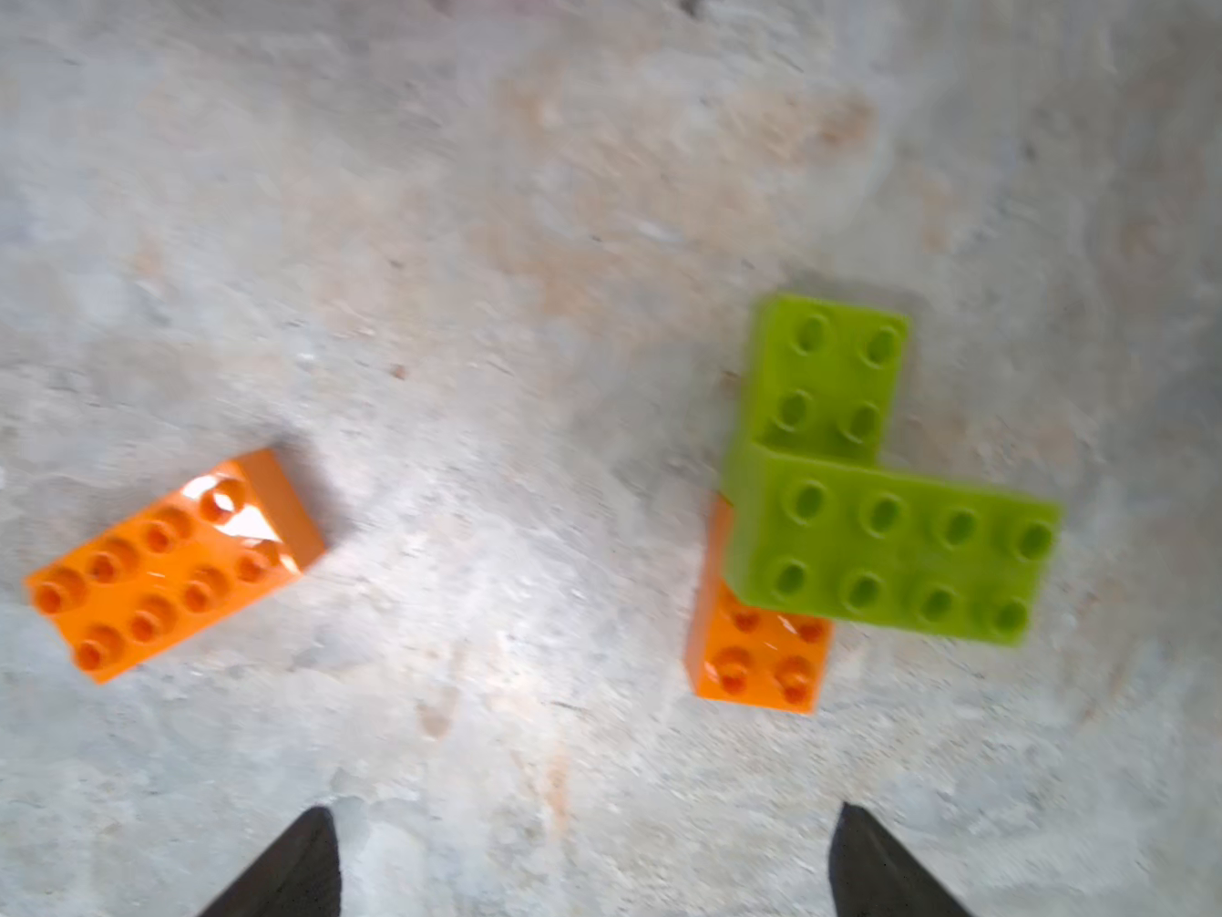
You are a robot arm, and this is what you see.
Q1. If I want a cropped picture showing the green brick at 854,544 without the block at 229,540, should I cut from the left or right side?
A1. Left

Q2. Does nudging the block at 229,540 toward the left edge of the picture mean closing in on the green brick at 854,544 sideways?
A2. No

